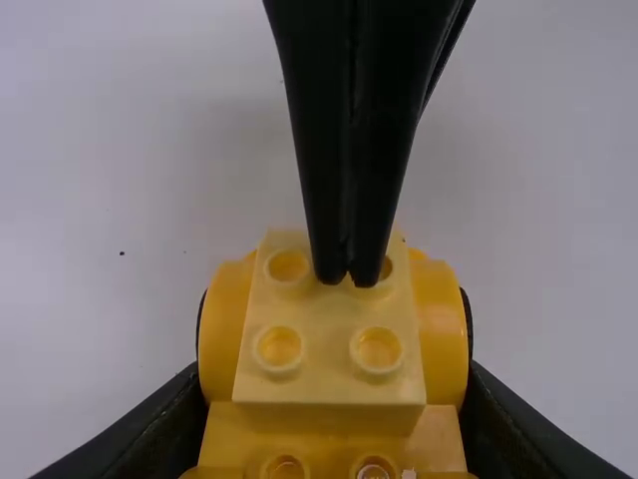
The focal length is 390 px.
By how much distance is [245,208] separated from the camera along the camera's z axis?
136 mm

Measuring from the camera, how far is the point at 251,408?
0.061 m

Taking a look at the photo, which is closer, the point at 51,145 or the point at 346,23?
the point at 346,23

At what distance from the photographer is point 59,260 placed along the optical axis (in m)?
0.125

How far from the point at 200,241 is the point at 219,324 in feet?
0.191

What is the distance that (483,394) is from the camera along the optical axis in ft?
0.237

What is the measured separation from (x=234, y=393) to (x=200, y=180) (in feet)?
0.331

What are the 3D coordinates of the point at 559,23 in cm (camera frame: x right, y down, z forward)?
(12.1, -11.5, 20.1)

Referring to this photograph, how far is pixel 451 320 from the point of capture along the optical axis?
75mm

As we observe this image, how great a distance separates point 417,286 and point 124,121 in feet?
0.486

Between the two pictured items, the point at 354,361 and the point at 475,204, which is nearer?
the point at 354,361

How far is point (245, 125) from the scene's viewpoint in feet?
0.528

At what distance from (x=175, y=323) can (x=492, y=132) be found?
0.136 metres

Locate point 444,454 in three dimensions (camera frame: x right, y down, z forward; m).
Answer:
(0.019, 0.035, 0.063)

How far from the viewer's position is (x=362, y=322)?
0.066 meters

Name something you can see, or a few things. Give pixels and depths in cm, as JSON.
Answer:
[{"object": "paler yellow block", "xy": [329, 349], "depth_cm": 6.4}]

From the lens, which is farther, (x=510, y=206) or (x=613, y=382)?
(x=510, y=206)

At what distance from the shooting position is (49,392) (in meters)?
0.102
